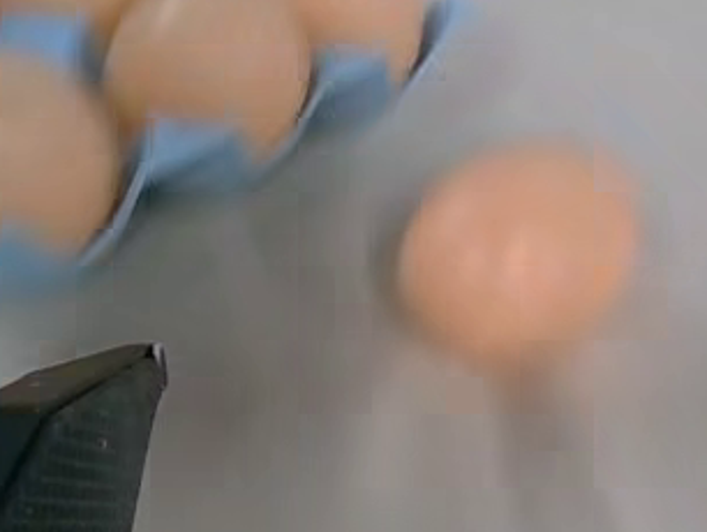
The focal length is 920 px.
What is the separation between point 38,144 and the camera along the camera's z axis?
0.17 m

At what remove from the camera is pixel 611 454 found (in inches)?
6.58

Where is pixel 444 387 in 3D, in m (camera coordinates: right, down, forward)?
(0.018, 0.024, 0.180)

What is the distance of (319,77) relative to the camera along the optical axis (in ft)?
0.68

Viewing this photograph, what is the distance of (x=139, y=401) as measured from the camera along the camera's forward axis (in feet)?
0.32

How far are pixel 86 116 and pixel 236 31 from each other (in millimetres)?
39

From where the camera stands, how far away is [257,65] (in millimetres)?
196

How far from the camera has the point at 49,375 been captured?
3.50 inches

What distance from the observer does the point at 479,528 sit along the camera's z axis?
15.5 centimetres

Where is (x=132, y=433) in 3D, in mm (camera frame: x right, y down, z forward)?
(-23, 17, 96)

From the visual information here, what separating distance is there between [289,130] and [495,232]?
2.26 inches

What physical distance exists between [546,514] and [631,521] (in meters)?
0.01

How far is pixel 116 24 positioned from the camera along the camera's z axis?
21.7cm

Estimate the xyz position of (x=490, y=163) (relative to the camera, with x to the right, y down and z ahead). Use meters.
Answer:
(0.028, -0.021, 0.186)

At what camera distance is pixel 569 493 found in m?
0.16

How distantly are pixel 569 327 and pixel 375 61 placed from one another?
0.08m
